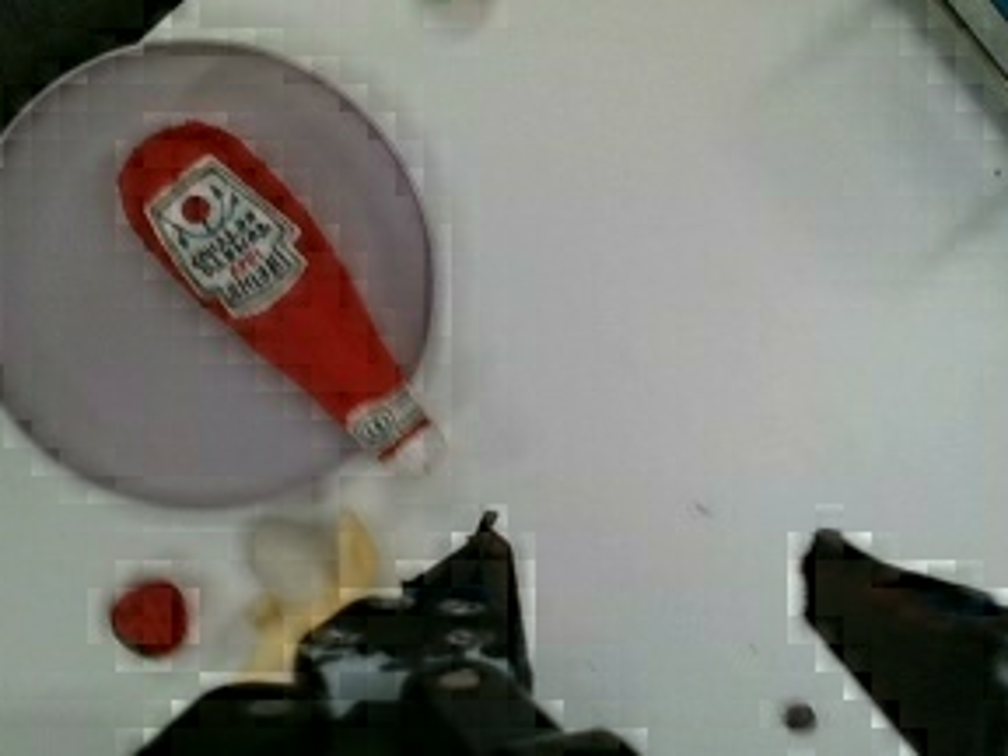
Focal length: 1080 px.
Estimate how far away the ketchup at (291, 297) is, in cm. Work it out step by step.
Real span ≈ 6.2 cm
Edge pixels: (249, 340), (335, 254)
Apparent span = √((335 − 249)² + (340 − 254)²) = 122 px
Distance from the camera = focal length × real span / apparent span = 1080 × 6.2 / 122 = 54.9 cm
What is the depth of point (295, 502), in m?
0.58
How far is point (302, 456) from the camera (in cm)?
58.0
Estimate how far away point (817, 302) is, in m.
0.59
